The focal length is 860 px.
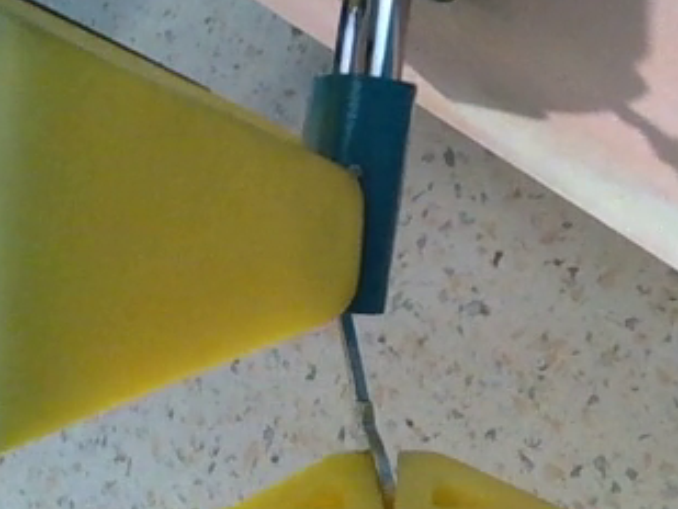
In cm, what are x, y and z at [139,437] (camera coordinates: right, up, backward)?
(-5.2, -4.8, -23.4)

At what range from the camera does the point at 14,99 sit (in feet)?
0.204

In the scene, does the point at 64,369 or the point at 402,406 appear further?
the point at 402,406

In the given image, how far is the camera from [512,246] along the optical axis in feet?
0.617

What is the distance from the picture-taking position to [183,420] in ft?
0.744

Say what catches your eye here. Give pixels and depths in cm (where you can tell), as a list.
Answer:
- key [360, 404]
- padlock [374, 207]: 8.8 cm

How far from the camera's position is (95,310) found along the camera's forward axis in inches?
2.70

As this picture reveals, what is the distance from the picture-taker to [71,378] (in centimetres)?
6.8

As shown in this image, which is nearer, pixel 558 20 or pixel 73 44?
pixel 73 44

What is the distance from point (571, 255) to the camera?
0.589ft

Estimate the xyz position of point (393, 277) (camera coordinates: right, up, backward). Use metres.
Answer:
(0.013, -0.005, -0.203)

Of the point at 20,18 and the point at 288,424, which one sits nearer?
the point at 20,18

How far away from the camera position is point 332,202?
0.271 ft

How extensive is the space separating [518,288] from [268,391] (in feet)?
0.224

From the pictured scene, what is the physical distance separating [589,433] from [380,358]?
0.051 m

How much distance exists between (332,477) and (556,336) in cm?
10.0

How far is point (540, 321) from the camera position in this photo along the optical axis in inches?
7.07
